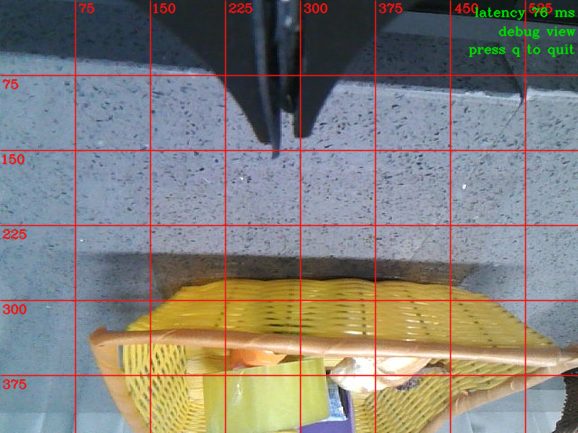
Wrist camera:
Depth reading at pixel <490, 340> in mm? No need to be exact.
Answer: Looks like 267 mm.
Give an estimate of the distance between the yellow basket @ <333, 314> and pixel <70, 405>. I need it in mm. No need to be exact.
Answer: Around 530 mm, point to point.
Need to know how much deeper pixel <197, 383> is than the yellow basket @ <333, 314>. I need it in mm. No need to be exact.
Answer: 226 mm more distance.
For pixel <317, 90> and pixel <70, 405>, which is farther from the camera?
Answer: I'd go with pixel <70, 405>.
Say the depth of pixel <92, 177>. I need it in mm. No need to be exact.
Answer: About 225 mm from the camera.
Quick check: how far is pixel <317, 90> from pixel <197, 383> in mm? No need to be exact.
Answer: Looks like 470 mm.
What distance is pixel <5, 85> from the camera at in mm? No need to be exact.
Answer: Somewhere near 178 mm.
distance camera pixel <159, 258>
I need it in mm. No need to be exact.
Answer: Its depth is about 293 mm.
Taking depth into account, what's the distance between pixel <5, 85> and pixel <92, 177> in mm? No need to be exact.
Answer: Estimated: 58 mm.
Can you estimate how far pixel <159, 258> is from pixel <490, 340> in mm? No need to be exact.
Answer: About 212 mm, straight-line.
